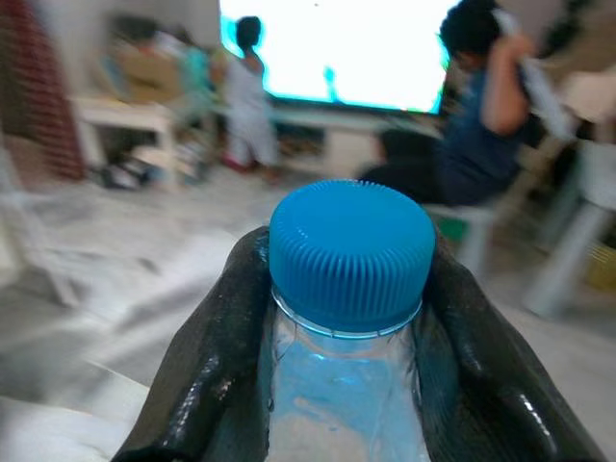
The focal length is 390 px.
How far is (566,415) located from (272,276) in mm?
51

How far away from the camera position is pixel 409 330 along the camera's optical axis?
7.5 cm

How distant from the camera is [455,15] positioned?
105.9cm

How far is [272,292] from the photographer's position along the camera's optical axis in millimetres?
74

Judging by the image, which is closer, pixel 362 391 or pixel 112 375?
pixel 362 391

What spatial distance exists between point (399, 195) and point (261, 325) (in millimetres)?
38

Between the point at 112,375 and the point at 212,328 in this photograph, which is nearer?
the point at 212,328

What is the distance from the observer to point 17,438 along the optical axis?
0.876 meters

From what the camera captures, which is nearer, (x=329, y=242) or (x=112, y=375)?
(x=329, y=242)

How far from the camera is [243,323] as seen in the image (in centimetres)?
6.2

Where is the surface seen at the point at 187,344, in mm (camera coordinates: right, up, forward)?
(-19, -19, 62)

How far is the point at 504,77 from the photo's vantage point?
1046 millimetres

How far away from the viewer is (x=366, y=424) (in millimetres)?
82

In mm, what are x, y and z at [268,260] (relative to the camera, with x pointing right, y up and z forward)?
(-8, -7, 78)

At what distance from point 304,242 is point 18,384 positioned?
1.213m

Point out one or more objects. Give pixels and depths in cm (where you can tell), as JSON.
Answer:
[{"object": "ribbed blue cap", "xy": [350, 253], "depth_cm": 6.4}, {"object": "bright glowing screen", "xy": [337, 53]}]

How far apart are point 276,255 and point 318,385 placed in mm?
28

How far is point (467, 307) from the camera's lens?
0.213 ft
